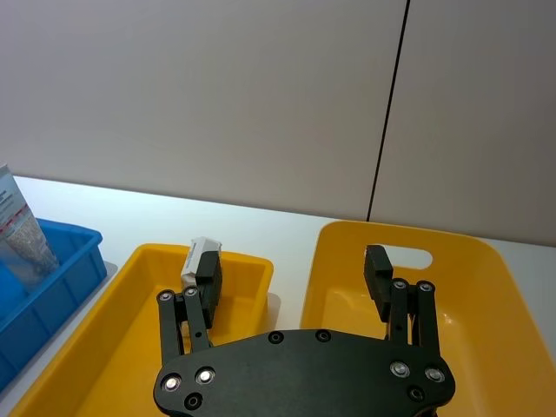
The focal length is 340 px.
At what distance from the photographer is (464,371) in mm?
382

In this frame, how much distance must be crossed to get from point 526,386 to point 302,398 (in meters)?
0.31

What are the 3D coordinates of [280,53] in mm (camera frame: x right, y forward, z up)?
(1, 451, 205)

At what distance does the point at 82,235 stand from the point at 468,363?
508 mm

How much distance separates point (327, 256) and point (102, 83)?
0.45 m

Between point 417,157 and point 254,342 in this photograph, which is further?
point 417,157

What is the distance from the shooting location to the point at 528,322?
31.1cm

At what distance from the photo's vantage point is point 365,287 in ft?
1.51

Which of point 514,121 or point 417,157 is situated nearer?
point 514,121

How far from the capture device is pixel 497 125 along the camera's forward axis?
17.43 inches

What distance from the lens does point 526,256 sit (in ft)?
1.77

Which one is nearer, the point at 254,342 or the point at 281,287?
the point at 254,342

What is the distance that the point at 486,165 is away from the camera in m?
0.48

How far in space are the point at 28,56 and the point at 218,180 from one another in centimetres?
35.5

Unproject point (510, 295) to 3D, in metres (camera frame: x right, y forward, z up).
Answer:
(0.234, 0.342, -0.089)

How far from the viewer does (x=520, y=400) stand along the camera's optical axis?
0.993ft

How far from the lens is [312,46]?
43.7 cm

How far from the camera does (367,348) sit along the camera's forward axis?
115mm

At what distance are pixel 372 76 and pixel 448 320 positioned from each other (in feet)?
1.09

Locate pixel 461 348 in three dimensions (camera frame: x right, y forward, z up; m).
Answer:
(0.218, 0.404, -0.169)

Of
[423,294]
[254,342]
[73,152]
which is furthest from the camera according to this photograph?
[73,152]

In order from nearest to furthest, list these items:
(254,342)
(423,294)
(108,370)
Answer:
(254,342) < (423,294) < (108,370)

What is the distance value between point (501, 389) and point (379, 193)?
1.020 ft
